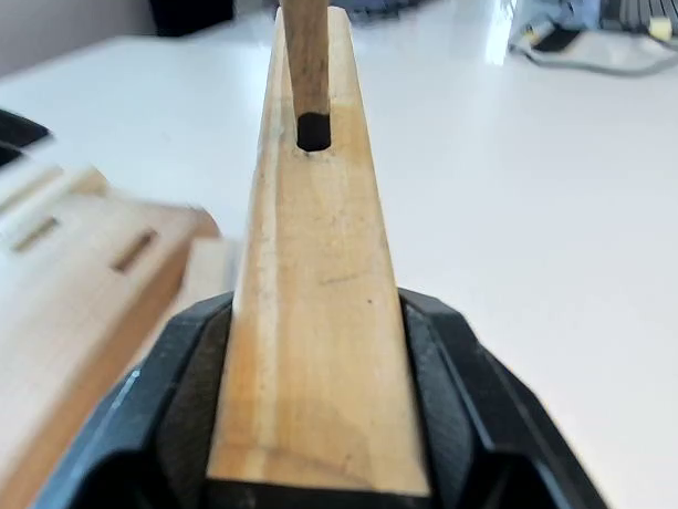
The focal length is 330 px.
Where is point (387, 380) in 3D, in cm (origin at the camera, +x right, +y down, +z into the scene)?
(1.0, 2.7, 7.0)

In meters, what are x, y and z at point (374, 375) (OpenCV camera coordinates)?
(0.008, 0.026, 0.071)

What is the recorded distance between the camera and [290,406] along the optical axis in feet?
0.219

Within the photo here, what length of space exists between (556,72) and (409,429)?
51.3 cm

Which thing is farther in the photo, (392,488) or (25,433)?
(25,433)

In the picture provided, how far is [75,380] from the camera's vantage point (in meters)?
0.134

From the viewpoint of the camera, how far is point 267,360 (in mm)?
73

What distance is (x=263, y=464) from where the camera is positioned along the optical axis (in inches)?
2.34

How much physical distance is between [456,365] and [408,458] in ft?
0.066

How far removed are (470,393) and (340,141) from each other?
9.2 centimetres

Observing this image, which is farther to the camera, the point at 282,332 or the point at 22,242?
the point at 22,242

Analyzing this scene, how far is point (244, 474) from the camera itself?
5.9cm

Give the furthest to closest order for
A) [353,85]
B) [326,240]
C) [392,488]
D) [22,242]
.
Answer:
[22,242] > [353,85] > [326,240] > [392,488]

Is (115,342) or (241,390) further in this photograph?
(115,342)

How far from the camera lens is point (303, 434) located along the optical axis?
0.207 feet

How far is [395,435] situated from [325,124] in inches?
3.69

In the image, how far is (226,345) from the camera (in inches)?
3.01

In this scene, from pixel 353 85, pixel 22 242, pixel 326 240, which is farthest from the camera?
pixel 22 242

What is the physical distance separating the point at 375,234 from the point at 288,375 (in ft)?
0.152

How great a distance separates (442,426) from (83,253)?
0.697 ft

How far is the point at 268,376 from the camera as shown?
7.1 cm

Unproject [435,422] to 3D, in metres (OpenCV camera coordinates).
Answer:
(0.018, 0.031, 0.061)

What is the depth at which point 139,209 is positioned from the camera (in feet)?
0.700
